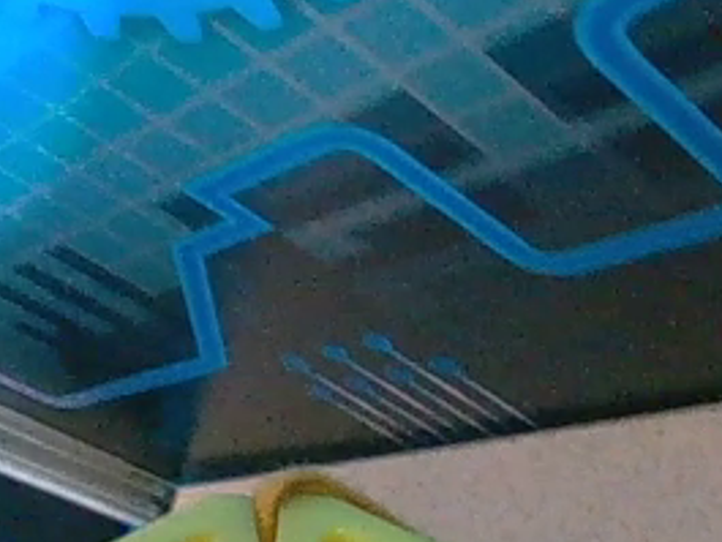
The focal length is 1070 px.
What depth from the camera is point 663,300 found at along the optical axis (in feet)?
1.77

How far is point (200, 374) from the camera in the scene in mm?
736

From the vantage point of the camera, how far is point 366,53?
41.2cm

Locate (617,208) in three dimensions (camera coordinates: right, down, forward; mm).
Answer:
(110, -28, 476)

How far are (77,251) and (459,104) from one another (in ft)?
0.90

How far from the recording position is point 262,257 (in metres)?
0.57

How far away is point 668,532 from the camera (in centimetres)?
60.0

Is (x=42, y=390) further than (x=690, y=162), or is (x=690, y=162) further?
(x=42, y=390)

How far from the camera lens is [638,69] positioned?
0.40 m

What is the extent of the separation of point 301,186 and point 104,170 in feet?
0.33

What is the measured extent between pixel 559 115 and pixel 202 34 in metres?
0.14

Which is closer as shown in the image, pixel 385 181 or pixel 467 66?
pixel 467 66

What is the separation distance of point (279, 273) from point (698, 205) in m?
0.23

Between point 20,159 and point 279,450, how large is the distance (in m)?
0.38

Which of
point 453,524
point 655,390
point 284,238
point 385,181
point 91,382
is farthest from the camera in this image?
point 91,382

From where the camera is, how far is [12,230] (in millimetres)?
599

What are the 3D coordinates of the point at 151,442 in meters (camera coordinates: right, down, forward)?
(-0.174, 0.140, 0.884)

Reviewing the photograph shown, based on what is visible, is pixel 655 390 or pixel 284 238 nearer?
pixel 284 238

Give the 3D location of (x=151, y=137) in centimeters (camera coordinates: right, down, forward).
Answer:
(-9.8, -6.3, 49.1)

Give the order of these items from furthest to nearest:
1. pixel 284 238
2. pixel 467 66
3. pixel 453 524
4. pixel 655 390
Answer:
pixel 453 524 > pixel 655 390 > pixel 284 238 > pixel 467 66

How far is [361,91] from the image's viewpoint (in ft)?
1.42

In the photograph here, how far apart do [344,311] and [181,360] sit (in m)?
0.16

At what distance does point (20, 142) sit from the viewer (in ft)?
1.69
